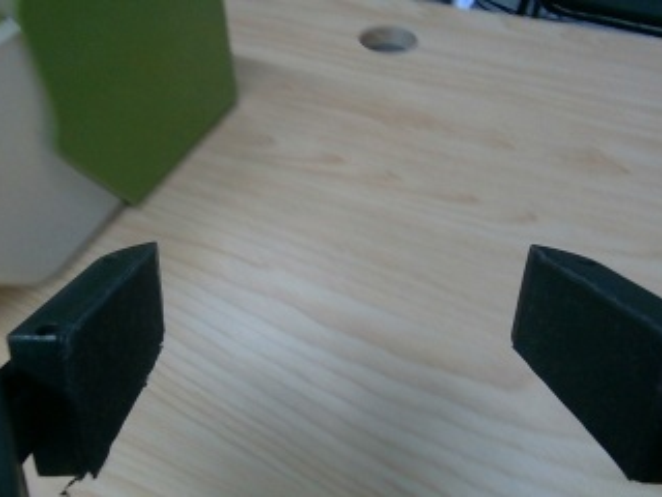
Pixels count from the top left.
what depth is pixel x=228, y=170 at
Use centimeters.

28.2

between pixel x=344, y=106 and pixel x=603, y=369 which is further from camera

pixel x=344, y=106

Give the depth of pixel x=644, y=421 relative to the camera. Use centimeters.

6.9

Quick one: pixel x=429, y=92 or pixel x=385, y=475, which is farther out from the camera?

pixel x=429, y=92

what depth is pixel x=116, y=371 at
Use centimeters.

7.2

